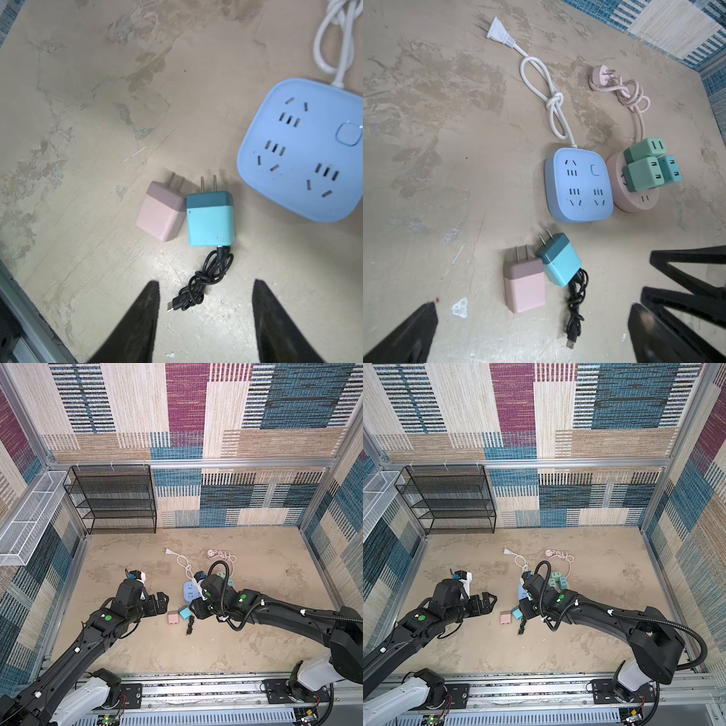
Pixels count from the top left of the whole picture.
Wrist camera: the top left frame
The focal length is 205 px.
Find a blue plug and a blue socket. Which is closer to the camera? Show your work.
Blue plug: at (209, 220), depth ~ 18.1 cm
Blue socket: at (315, 151), depth ~ 16.0 cm
Depths: 16.0 < 18.1
Closer to the camera: blue socket
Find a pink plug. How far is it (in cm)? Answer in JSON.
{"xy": [161, 210], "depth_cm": 19.6}
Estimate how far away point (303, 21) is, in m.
0.209
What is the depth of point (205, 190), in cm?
21.4
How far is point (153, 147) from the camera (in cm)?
24.1
